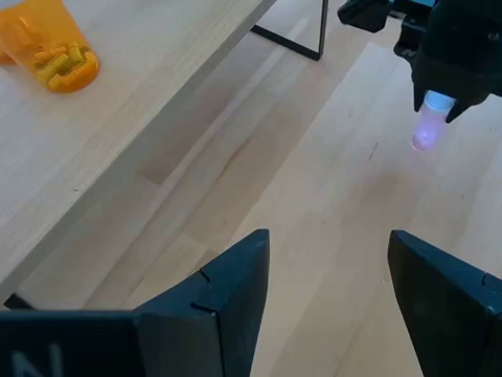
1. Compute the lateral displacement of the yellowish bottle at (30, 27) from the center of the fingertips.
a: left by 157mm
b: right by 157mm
a: left by 157mm
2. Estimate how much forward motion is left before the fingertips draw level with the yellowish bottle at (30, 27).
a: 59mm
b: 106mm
b: 106mm
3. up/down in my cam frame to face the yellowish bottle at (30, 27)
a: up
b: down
a: up
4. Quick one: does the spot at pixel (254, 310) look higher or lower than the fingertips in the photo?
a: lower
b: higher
a: lower
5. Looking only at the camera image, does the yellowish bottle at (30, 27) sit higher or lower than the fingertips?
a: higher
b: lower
a: higher
